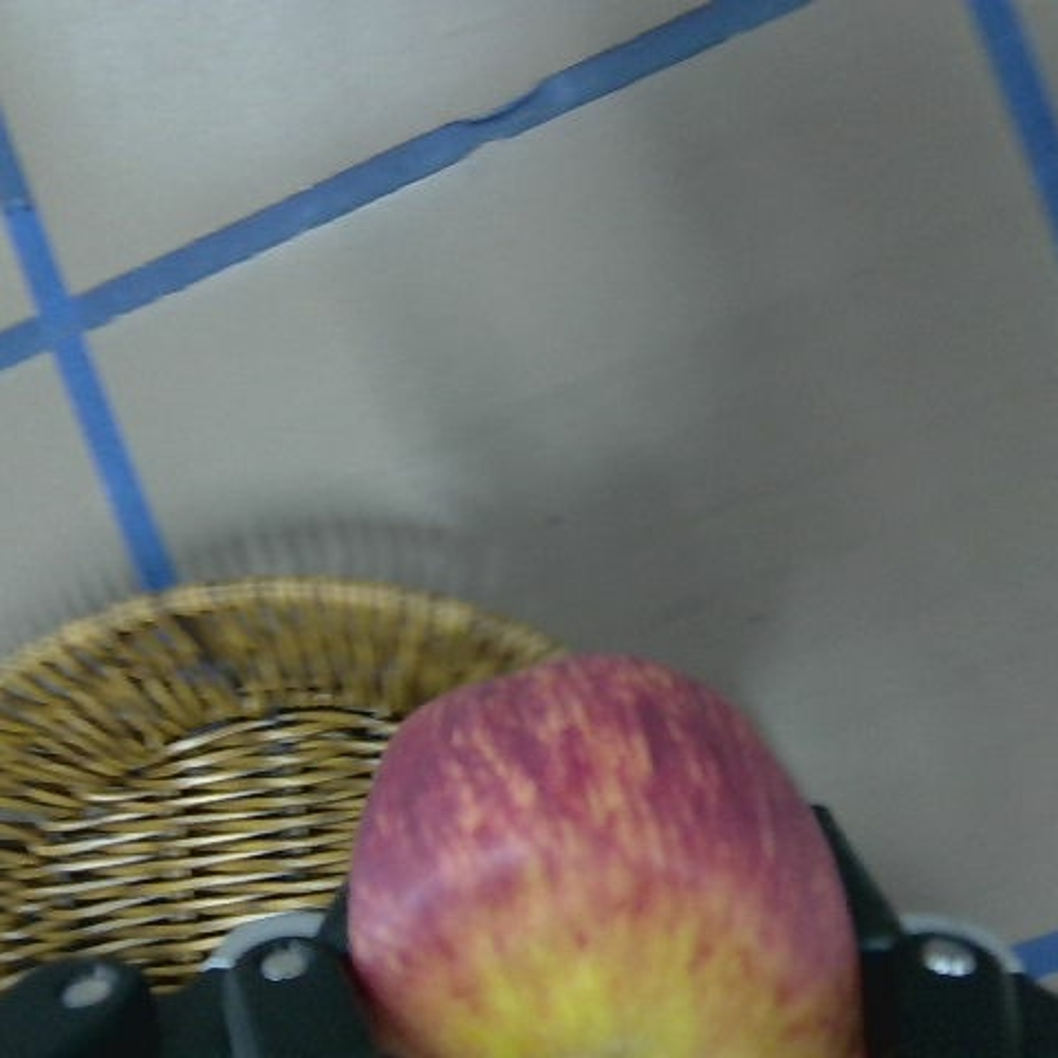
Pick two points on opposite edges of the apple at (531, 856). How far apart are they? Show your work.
Actual span ≈ 5.4 cm
Edges: (353, 856), (829, 856)
Span in pixels = 829 − 353 = 476 px
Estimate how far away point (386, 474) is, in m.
0.271
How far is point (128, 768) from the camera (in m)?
0.272
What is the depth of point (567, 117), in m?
0.259
